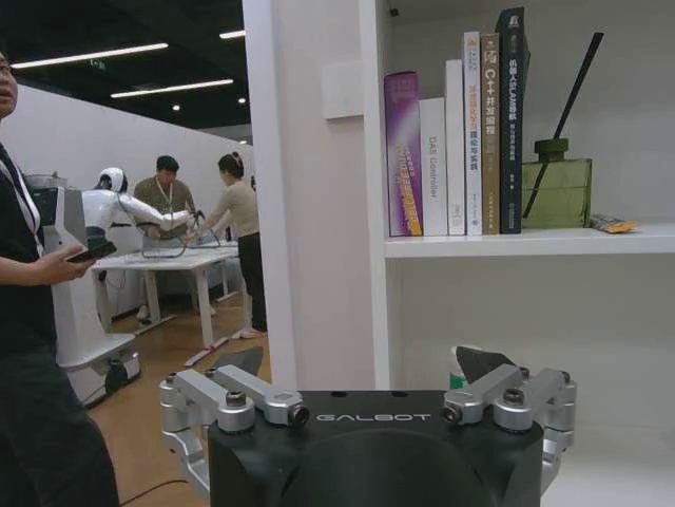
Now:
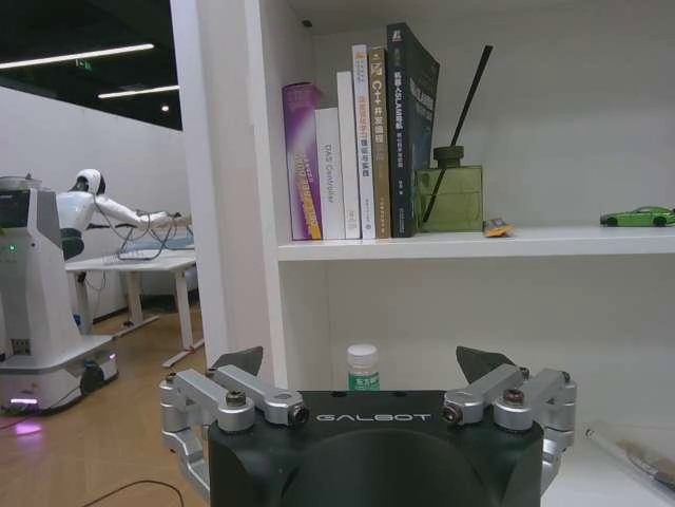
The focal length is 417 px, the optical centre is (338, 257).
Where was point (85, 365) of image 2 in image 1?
[110, 364]
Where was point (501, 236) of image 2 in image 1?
[624, 232]
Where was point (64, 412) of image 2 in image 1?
[91, 410]
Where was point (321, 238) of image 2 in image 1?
[421, 234]
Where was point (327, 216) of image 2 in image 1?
[429, 211]
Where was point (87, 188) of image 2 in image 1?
[110, 187]
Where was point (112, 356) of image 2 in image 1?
[135, 355]
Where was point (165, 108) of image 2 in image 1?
[176, 107]
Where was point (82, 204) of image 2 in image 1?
[106, 202]
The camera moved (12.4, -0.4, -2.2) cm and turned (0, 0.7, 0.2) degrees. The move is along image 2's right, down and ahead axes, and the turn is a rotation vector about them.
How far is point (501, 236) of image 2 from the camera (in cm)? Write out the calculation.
Match in image 1: (624, 232)
Lens distortion: small
With the camera's turn undone = (624, 232) rotated by (0, -0.7, -0.2) degrees = (616, 231)
Shift in x = 616 − 501 = 115 px
Pixels from centre = 616 − 338 = 278 px
Depth = (focal length × move right − pixels from centre × move ahead) / shift = (417 × 12.4 − 278 × (-2.2)) / 115 = (5170.8 − (-611.6)) / 115 = 5782.4 / 115 = 50.3 cm
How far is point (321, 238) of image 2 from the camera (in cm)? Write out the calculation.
Match in image 1: (421, 234)
Lens distortion: small
With the camera's turn undone = (421, 234) rotated by (0, -0.7, -0.2) degrees = (416, 234)
Shift in x = 416 − 321 = 95 px
Pixels from centre = 416 − 338 = 78 px
Depth = (focal length × move right − pixels from centre × move ahead) / shift = (417 × 12.4 − 78 × (-2.2)) / 95 = (5170.8 − (-171.6)) / 95 = 5342.4 / 95 = 56.2 cm
